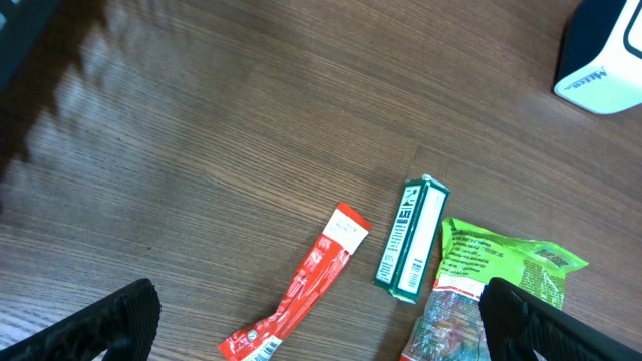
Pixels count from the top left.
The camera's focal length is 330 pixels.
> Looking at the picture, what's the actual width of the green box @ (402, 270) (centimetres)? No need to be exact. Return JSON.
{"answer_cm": 3}
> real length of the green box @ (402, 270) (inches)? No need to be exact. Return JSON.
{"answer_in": 4}
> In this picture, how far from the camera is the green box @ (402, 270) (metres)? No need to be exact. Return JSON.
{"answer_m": 0.25}
